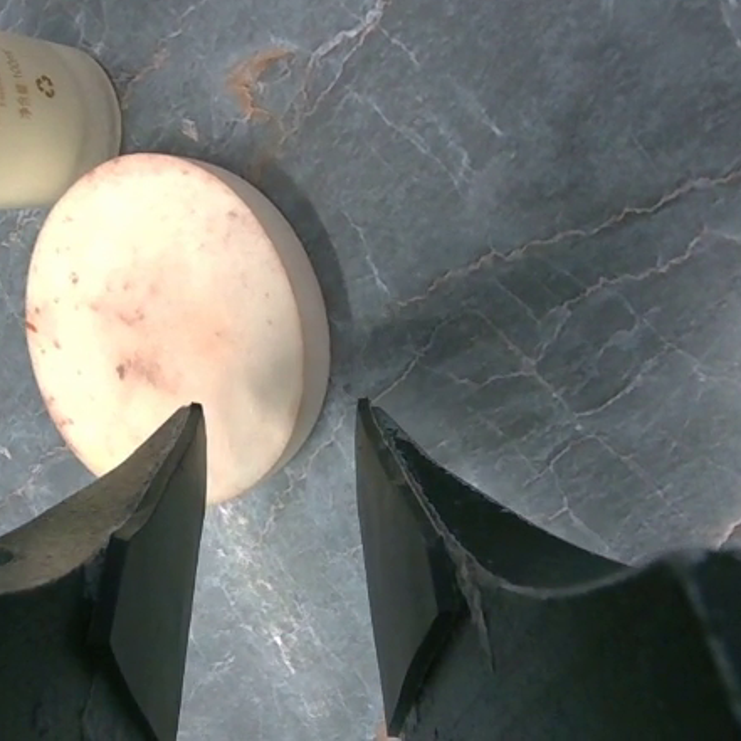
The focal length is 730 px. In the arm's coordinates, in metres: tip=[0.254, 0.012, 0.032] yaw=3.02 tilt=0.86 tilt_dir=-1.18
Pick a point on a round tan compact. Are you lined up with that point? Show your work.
Round tan compact: pixel (173, 311)
Spot straight below the gripper: (307, 408)
Error right in the image: about -0.036 m
Error up in the image: about 0.019 m
Image right, in the arm's axes = (cos(yaw), sin(yaw)) = (cos(3.02), sin(3.02)) = (-0.993, 0.121)
Image up, in the arm's axes = (-sin(yaw), cos(yaw)) = (-0.121, -0.993)
Move = error right * image right + error up * image up = -0.036 * (-0.993, 0.121) + 0.019 * (-0.121, -0.993) = (0.033, -0.023) m
Goal = tip + move = (0.254, 0.012) + (0.033, -0.023) = (0.287, -0.011) m
Distance to move = sqrt(0.033^2 + (-0.023)^2) = 0.040 m
Lined up (within 0.02 m)? 0.040 >= 0.02, so no
